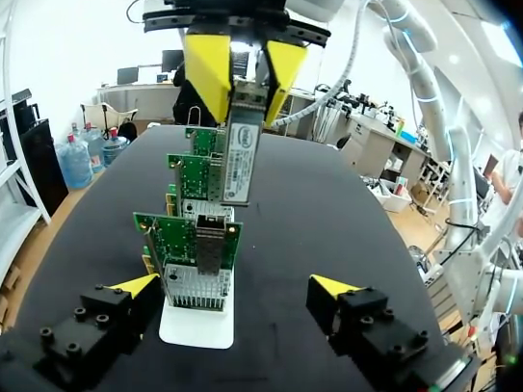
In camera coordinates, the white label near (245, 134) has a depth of 3.1 in.
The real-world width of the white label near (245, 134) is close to 0.4 in.
